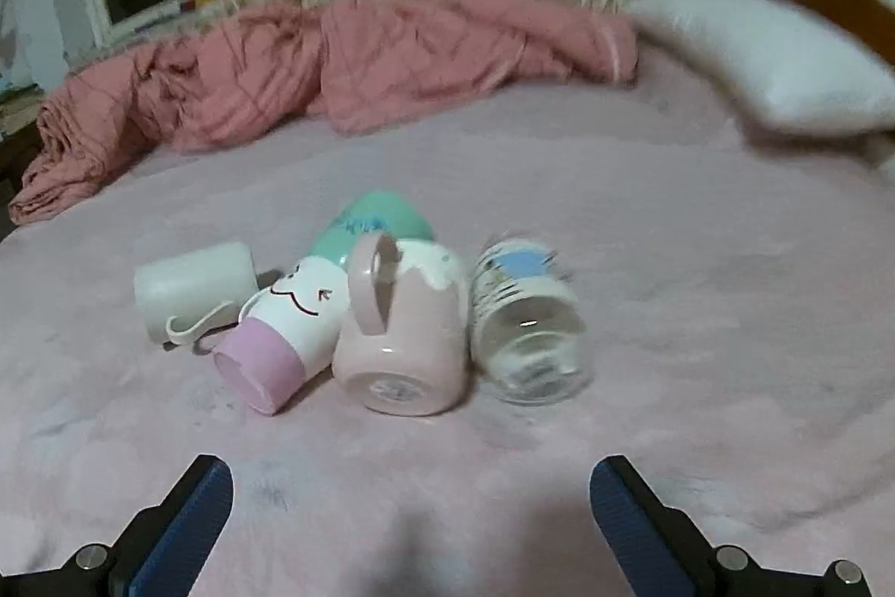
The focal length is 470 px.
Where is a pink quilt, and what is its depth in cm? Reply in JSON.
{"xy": [372, 63], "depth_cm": 88.9}
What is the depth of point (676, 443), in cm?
25.7
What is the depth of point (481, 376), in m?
0.333
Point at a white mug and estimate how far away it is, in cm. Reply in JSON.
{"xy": [190, 296], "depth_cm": 37.8}
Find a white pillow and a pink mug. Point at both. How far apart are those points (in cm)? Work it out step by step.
White pillow: pixel (755, 59), depth ≈ 49.7 cm
Pink mug: pixel (401, 350), depth ≈ 27.2 cm
Offset across the image ≈ 70.9 cm
Depth offset = 49.7 - 27.2 = 22.5 cm
Total distance = √(offset across the image² + depth offset²) = √(70.9² + 22.5²) = 74.4 cm
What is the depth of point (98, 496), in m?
0.276
